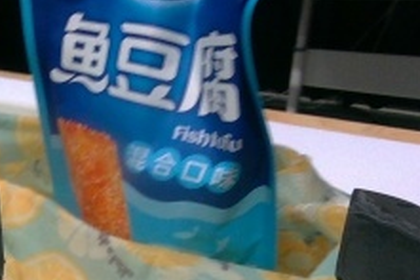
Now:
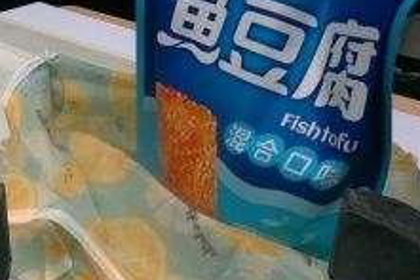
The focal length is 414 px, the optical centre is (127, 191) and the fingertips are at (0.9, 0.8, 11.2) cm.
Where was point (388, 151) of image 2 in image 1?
[269, 144]
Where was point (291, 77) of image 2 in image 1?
[175, 92]
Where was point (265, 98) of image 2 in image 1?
[154, 115]
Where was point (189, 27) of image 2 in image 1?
[78, 62]
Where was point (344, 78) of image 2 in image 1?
[216, 84]
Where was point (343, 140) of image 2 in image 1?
[228, 140]
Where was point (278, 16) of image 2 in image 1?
[153, 39]
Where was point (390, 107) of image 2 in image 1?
[261, 104]
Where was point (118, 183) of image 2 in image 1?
[30, 221]
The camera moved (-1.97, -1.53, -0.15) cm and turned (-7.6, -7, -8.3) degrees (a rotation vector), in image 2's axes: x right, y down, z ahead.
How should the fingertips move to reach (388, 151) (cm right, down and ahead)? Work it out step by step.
In image 1: (269, 144)
Lens distortion: small
With the camera's turn undone = (269, 144) rotated by (7.6, 7, 8.3) degrees = (342, 110)
Disparity in x = 342 − 388 = -46 px
Pixels from centre = 342 − 127 = 215 px
Depth = (focal length × move right − pixels from centre × move ahead) / disparity = (414 × (-1.97) − 215 × (-0.15)) / (-46) = (-815.58 − (-32.25)) / (-46) = -783.33 / (-46) = 17.0 cm
Right of the camera = (x − centre x) × depth / focal length = (388 − 127) × 17.0 / 414 = 10.7 cm
Down from the camera = (y − centre y) × depth / focal length = (151 − 191) × 17.0 / 414 = -1.6 cm
From the fingertips = (right, down, depth) − fingertips = (10.7, -1.6, 17.0) − (0.9, 0.8, 11.2) = (9.8, -2.4, 5.8) cm
Between the fingers? no
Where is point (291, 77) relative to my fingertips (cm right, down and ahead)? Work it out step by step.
In image 1: (175, 92)
Lens distortion: small
With the camera's turn undone = (175, 92) rotated by (7.6, 7, 8.3) degrees = (249, 41)
Disparity in x = 249 − 291 = -42 px
Pixels from centre = 249 − 127 = 122 px
Depth = (focal length × move right − pixels from centre × move ahead) / disparity = (414 × (-1.97) − 122 × (-0.15)) / (-42) = (-815.58 − (-18.3)) / (-42) = -797.28 / (-42) = 19.0 cm
Right of the camera = (x − centre x) × depth / focal length = (291 − 127) × 19.0 / 414 = 7.5 cm
Down from the camera = (y − centre y) × depth / focal length = (77 − 191) × 19.0 / 414 = -5.2 cm
From the fingertips = (right, down, depth) − fingertips = (7.5, -5.2, 19.0) − (0.9, 0.8, 11.2) = (6.6, -6.0, 7.8) cm
Between the fingers? no
